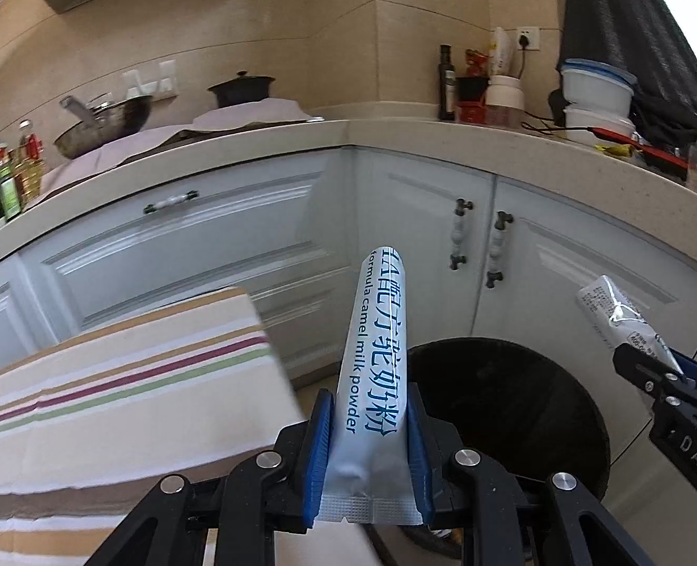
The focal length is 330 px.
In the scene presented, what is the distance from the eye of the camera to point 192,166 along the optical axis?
557mm

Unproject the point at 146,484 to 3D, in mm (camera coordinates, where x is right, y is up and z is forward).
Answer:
(-148, -137, 163)

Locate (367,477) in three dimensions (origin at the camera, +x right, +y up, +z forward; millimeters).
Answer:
(6, -66, 96)

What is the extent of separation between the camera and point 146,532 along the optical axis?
0.045 meters

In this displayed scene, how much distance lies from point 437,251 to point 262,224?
38.4cm

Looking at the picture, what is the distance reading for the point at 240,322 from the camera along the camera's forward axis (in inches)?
13.03

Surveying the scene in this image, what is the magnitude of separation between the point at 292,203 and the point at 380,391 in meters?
0.659

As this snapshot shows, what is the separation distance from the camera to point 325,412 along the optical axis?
0.103 meters

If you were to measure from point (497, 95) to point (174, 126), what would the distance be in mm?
793

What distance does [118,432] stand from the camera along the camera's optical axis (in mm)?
200

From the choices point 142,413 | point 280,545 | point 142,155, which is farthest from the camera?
point 142,155

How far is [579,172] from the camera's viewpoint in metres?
0.267

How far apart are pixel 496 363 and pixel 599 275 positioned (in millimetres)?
178

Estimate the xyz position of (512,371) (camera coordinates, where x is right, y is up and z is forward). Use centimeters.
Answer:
(21.2, -11.1, 36.7)

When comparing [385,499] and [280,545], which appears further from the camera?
[280,545]

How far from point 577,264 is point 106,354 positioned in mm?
578

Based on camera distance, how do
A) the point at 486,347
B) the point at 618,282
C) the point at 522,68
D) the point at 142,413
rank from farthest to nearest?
the point at 522,68 > the point at 486,347 > the point at 618,282 > the point at 142,413

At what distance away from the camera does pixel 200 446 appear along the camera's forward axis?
196 millimetres

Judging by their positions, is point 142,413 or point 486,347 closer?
point 142,413

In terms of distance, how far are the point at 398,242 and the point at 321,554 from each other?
1.999ft

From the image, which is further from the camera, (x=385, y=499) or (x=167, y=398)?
(x=167, y=398)

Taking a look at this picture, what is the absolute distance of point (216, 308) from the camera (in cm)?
36.0

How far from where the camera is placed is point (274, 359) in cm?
27.9
